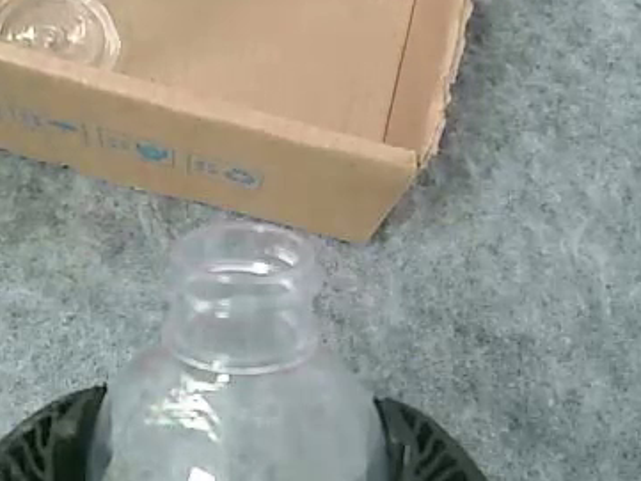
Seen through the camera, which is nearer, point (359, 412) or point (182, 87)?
point (359, 412)

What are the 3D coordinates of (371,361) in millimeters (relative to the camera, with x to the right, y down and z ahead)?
(14, 32, 214)

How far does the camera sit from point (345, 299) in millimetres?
218

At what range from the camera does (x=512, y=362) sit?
8.60 inches

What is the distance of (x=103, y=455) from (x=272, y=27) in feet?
0.527

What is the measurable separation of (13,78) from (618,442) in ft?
0.575

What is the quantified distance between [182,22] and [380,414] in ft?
0.506

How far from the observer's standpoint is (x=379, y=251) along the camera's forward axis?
224mm

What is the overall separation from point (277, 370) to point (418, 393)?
0.315 feet

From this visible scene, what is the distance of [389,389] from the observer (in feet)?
0.695

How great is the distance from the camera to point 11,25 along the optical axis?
0.770 ft

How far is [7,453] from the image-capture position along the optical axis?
0.106 metres

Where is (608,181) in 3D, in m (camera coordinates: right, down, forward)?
(0.081, -0.016, 0.240)

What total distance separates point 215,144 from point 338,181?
3.0 cm

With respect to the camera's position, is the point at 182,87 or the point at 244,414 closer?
the point at 244,414

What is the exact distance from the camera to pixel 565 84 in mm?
250

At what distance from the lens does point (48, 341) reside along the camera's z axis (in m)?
0.204

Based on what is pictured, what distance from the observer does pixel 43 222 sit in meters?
0.214

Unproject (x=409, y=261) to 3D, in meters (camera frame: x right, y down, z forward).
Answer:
(0.024, 0.006, 0.224)

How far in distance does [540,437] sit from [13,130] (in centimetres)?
15.9

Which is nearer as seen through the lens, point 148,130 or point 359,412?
point 359,412
